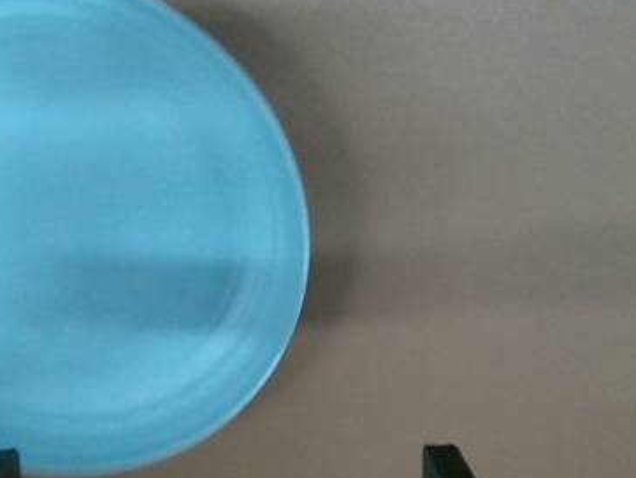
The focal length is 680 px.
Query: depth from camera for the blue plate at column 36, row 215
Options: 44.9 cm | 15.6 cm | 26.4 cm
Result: 26.4 cm
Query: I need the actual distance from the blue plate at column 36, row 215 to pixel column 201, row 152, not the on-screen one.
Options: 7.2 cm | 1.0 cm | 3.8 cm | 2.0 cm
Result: 7.2 cm
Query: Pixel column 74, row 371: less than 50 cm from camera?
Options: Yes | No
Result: Yes
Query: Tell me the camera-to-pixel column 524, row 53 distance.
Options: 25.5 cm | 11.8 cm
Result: 25.5 cm
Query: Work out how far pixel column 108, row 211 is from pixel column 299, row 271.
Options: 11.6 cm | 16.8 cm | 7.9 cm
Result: 7.9 cm
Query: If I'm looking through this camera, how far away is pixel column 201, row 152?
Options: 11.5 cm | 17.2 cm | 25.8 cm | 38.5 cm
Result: 25.8 cm
